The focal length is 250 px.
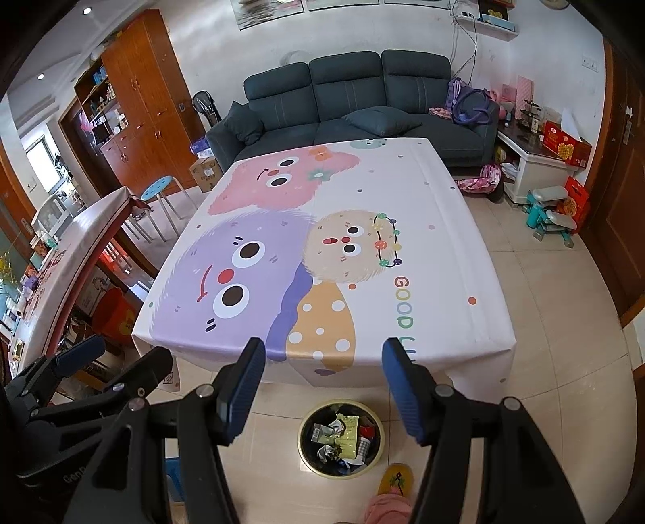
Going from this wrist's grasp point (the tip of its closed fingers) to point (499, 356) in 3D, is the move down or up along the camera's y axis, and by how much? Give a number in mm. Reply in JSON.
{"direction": "down", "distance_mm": 65}

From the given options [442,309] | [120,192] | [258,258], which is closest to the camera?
[442,309]

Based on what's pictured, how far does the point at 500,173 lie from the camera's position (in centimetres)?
117.2

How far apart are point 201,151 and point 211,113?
46.3 cm

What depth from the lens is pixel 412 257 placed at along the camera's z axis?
0.36 meters

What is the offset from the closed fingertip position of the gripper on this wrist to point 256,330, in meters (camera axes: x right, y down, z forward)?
(-0.096, 0.038, 0.205)

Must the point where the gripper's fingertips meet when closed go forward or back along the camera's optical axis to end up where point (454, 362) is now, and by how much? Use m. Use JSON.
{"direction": "forward", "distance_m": 0.132}

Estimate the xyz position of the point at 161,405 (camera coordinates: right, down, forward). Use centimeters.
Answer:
(-6.3, 5.0, 7.1)

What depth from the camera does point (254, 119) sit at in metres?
1.62

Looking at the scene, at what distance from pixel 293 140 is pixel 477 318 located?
1.67m

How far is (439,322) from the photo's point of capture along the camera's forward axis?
0.947 ft

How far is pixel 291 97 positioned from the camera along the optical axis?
1619mm

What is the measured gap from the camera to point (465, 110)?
4.005ft

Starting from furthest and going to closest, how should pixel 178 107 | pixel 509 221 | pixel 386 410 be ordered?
pixel 178 107 > pixel 509 221 > pixel 386 410

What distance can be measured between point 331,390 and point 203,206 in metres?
0.77

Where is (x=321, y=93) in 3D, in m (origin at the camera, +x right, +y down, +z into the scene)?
(-0.013, -1.484, 1.588)

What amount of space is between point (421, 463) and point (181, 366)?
1.16 meters

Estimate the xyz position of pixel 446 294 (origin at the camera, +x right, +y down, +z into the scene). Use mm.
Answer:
(170, 22, 310)

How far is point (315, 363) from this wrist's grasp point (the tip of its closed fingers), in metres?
0.19

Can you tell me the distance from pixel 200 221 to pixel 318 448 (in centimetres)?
72.4

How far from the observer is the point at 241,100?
183.8 cm

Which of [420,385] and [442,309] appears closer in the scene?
[420,385]

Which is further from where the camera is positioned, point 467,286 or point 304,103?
point 304,103

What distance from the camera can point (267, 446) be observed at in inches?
30.27

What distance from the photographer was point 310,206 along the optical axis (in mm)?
491

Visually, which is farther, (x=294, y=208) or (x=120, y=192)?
(x=120, y=192)

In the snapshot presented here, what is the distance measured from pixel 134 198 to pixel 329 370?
4.243ft
